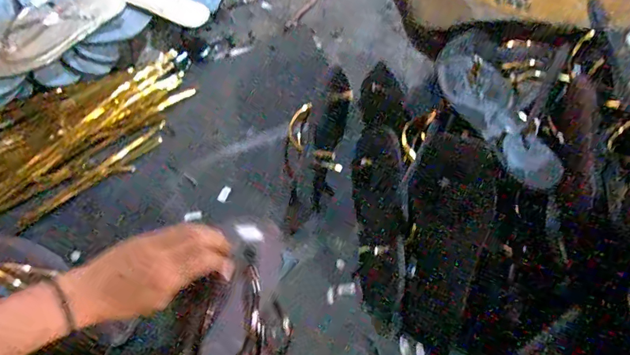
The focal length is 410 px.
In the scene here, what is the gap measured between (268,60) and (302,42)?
80 mm

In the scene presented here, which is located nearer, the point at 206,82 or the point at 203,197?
the point at 203,197

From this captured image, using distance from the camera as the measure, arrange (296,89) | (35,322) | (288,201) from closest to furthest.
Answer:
(35,322)
(288,201)
(296,89)

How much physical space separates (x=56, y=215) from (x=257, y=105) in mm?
347

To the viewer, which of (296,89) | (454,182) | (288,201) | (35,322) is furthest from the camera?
(296,89)

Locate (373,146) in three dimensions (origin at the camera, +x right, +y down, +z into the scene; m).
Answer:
(0.089, -0.046, 0.620)

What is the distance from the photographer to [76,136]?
0.645m

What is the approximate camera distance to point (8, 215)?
0.584 meters

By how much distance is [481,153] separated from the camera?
0.546m

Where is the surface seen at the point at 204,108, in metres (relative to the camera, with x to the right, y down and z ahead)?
(-0.190, -0.119, 0.708)

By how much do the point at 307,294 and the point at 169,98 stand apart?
16.14 inches

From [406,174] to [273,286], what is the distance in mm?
247

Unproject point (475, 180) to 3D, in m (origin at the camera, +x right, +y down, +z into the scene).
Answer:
(0.216, 0.004, 0.553)

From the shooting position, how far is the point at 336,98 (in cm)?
67.5

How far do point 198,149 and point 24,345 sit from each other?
0.371 meters

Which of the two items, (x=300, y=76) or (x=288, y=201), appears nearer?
(x=288, y=201)

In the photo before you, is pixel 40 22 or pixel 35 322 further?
pixel 40 22

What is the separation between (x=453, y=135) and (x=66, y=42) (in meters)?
0.611

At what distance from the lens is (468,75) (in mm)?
557

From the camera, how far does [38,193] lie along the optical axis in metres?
0.610

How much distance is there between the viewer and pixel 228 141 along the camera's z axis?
2.216 ft

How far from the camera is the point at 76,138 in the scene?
0.645 metres

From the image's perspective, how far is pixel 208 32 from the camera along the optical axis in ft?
2.571
